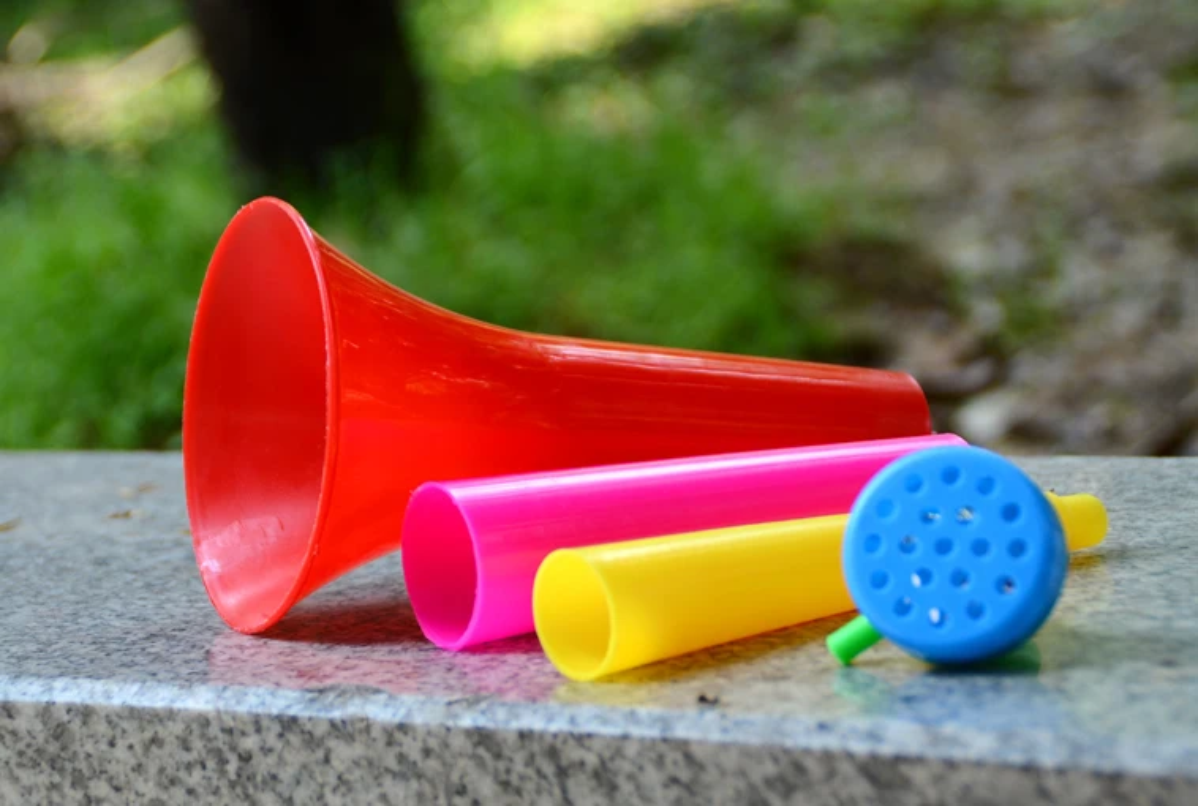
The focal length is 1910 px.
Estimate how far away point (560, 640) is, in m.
0.43
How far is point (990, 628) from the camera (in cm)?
38.8
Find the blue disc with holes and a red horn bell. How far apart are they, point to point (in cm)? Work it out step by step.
Blue disc with holes: at (955, 555), depth ≈ 38.6 cm
Red horn bell: at (437, 408), depth ≈ 50.1 cm
Difference in the image plane ≈ 11.8 cm
Depth difference = 50.1 − 38.6 = 11.5 cm
Distance = √(difference in the image plane² + depth difference²) = √(11.8² + 11.5²) = 16.5 cm
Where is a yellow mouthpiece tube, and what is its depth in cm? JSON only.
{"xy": [708, 588], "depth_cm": 43.1}
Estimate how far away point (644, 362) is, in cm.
54.6
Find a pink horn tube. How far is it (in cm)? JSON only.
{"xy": [606, 506], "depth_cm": 46.6}
